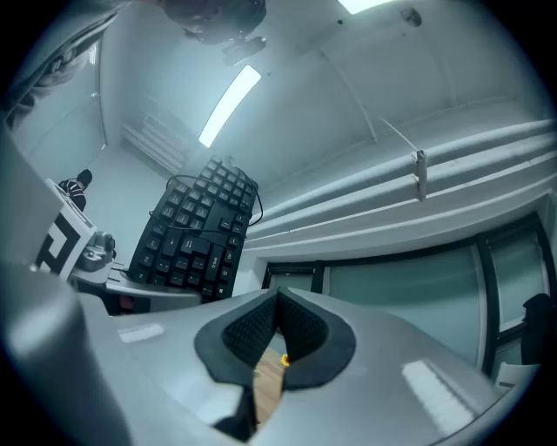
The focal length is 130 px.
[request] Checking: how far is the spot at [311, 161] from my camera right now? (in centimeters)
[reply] 182.3 cm
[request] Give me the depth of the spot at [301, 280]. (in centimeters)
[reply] 160.5 cm
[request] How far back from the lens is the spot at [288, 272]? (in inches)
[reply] 68.6 in
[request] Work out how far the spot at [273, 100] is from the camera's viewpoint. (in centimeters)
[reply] 116.1 cm
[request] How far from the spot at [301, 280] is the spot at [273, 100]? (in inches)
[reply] 86.3 in
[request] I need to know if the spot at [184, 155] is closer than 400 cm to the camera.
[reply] yep
